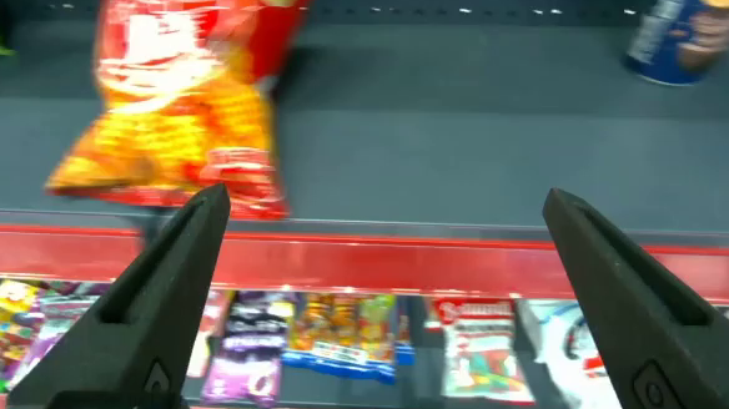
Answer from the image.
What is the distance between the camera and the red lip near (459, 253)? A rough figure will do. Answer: Looks like 25 cm.
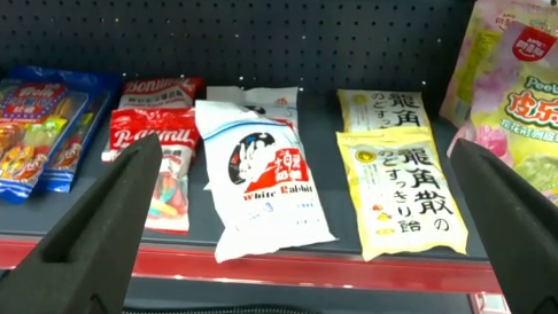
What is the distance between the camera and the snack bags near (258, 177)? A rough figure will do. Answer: Looks like 42 cm.
